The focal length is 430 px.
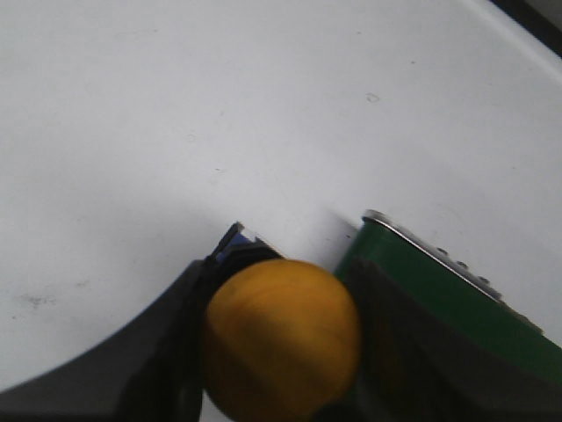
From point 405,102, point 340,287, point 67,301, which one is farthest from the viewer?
point 405,102

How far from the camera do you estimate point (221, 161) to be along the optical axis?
11.09 inches

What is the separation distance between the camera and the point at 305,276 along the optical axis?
10.2cm

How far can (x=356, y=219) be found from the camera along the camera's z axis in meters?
0.294

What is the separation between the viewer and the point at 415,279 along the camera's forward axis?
0.722 feet

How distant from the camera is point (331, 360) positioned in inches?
3.70

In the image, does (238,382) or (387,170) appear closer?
(238,382)

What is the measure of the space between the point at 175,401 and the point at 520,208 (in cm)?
30.2

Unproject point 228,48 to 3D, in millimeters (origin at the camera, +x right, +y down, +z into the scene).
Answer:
(-36, -96, 290)

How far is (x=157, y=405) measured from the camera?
0.075m

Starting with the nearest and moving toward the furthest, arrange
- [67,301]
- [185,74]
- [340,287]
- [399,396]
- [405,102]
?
[399,396], [340,287], [67,301], [185,74], [405,102]

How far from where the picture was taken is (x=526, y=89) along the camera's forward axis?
0.326 meters

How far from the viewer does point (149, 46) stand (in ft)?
0.922

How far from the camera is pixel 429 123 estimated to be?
1.015 ft

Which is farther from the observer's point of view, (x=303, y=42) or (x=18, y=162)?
(x=303, y=42)

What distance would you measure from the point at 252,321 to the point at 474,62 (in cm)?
29.6

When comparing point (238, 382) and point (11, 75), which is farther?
point (11, 75)

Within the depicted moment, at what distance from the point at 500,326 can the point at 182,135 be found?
0.702ft

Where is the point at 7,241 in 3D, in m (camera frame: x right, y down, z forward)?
(-0.161, 0.029, 0.255)

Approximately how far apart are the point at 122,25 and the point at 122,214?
0.122 metres

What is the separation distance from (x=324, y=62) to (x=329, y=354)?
24.2 centimetres

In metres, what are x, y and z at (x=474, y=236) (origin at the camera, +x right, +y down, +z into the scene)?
(0.136, 0.031, 0.307)

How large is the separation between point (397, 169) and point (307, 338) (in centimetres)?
22.6
